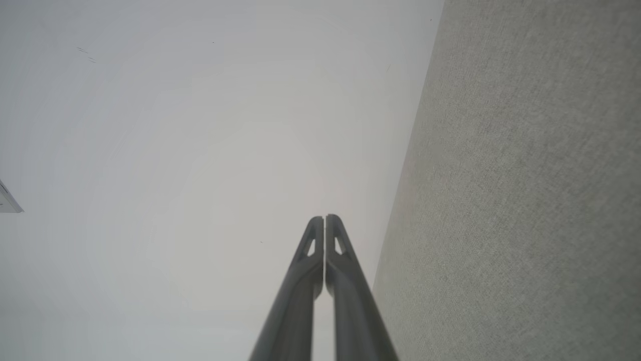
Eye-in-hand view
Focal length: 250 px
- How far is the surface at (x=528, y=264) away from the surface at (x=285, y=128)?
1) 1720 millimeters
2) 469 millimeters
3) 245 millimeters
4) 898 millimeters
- 2) 469 millimeters
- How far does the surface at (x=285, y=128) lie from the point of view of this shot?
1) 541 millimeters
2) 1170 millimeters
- 1) 541 millimeters
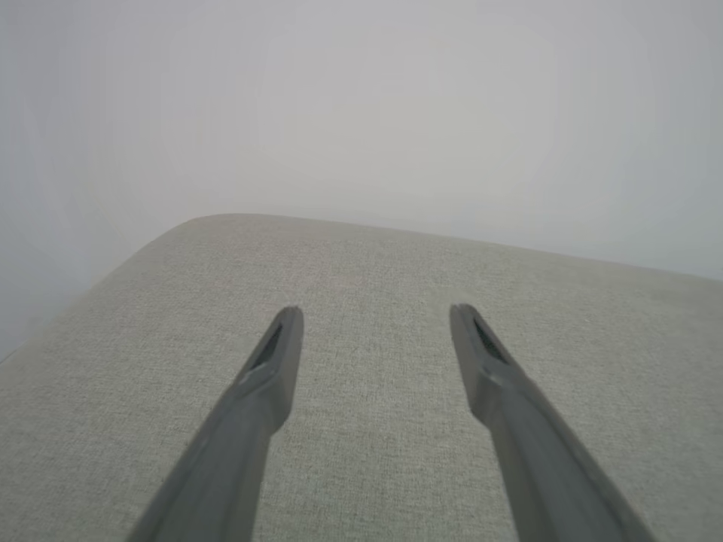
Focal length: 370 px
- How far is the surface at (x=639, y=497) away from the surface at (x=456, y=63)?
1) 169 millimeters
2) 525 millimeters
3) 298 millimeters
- 2) 525 millimeters
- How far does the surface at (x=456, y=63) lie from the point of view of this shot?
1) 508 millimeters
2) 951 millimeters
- 1) 508 millimeters
